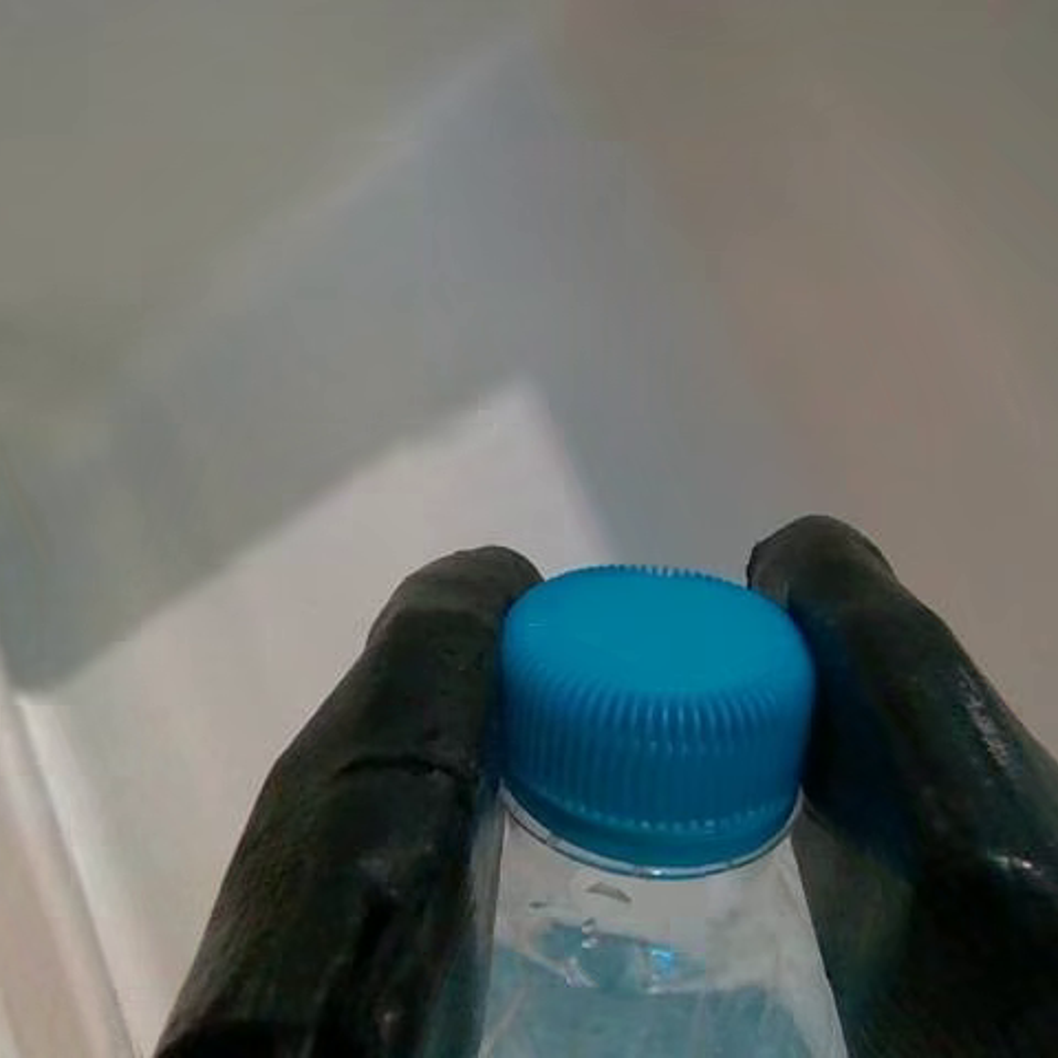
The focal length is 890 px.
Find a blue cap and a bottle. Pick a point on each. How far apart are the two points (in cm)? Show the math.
Blue cap: at (660, 684), depth ≈ 7.1 cm
Bottle: at (664, 728), depth ≈ 6.9 cm
Gap across the image ≈ 0.3 cm
Depth gap = 7.1 − 6.9 = 0.2 cm
Total distance = √(gap across the image² + depth gap²) = √(0.3² + 0.2²) = 0.4 cm
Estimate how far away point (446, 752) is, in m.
0.063
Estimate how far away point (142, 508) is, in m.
0.259
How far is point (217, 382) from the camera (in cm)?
24.1
